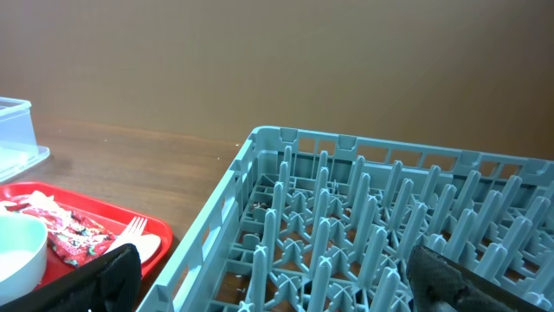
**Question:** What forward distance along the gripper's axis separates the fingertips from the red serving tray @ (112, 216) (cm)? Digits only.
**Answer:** 23.5

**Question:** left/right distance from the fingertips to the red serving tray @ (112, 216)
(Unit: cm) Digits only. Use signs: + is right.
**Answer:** -21.9

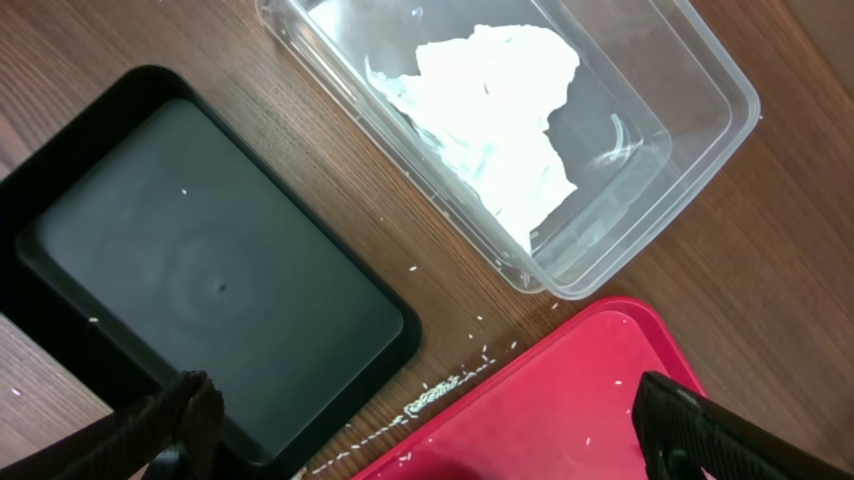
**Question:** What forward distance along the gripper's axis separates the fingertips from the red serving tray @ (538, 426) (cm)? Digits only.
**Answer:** 18.7

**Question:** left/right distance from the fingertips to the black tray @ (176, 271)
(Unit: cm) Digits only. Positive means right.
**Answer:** -18.6

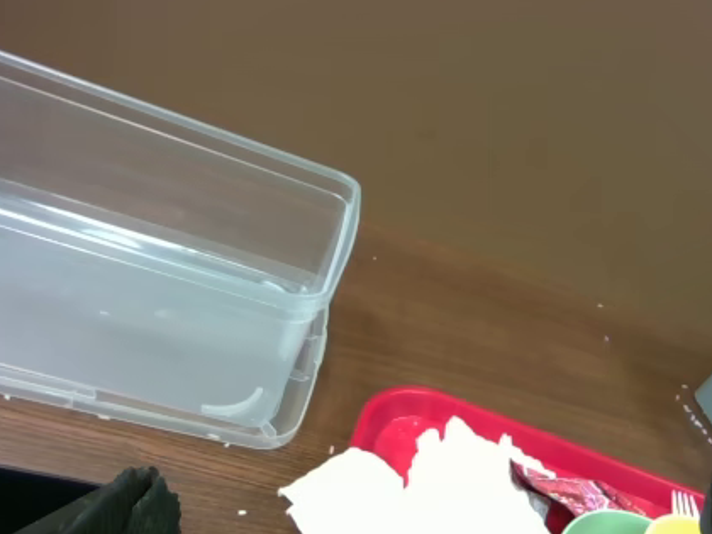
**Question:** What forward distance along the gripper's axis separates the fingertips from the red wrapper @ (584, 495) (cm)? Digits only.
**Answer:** 17.9

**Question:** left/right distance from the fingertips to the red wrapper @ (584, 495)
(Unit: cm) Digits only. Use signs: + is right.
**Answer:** 8.8

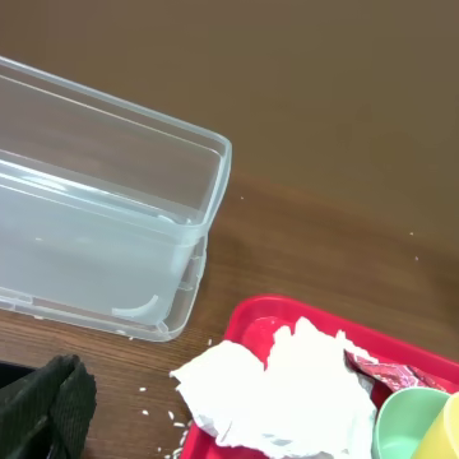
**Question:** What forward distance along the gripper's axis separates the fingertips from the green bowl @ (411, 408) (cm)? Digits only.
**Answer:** 14.0

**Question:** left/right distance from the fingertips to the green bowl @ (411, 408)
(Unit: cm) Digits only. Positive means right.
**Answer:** 8.7

